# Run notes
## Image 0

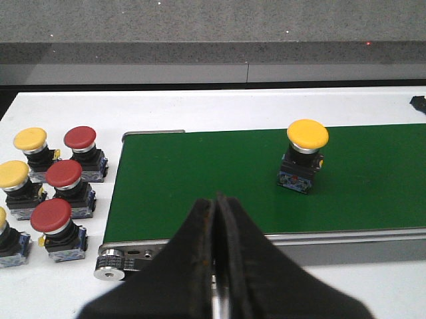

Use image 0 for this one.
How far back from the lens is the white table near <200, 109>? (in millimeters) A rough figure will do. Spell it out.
five hundred fifty-eight millimetres

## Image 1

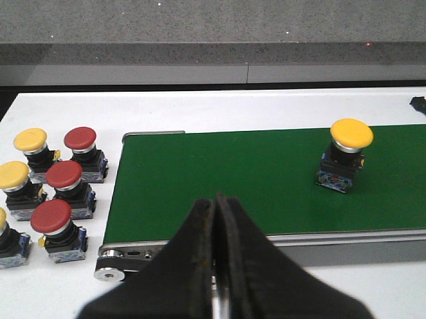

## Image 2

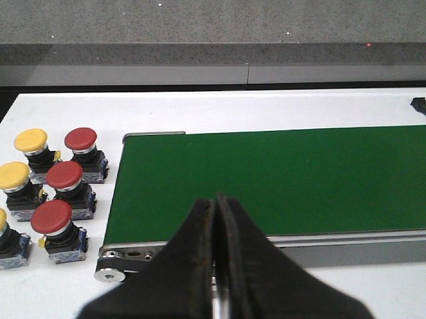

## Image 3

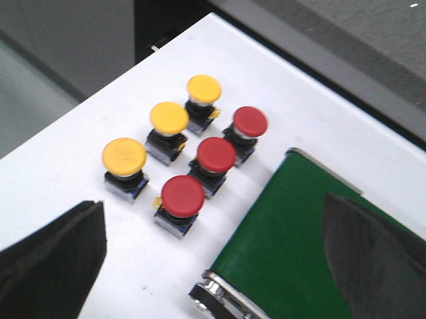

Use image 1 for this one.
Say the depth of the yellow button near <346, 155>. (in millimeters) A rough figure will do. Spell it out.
three hundred twenty-four millimetres

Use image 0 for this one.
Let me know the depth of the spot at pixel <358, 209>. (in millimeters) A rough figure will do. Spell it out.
three hundred thirty-six millimetres

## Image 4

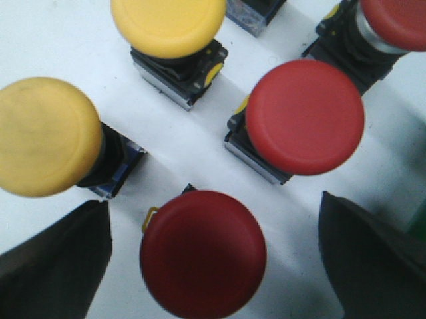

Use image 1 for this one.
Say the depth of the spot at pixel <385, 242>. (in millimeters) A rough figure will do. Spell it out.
three hundred twenty-nine millimetres

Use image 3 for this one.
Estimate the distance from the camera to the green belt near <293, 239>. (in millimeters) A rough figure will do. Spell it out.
two hundred eighty-seven millimetres

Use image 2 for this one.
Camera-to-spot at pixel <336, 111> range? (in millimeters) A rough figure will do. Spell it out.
five hundred fifty-five millimetres

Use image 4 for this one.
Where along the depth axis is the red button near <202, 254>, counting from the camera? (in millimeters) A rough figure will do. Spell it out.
ninety-seven millimetres

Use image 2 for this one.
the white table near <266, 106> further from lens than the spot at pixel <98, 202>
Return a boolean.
true

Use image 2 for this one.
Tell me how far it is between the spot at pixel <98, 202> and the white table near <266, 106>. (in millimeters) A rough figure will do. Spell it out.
three hundred twelve millimetres

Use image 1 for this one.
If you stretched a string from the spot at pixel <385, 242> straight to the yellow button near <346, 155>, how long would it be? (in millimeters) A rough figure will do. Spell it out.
ninety-seven millimetres

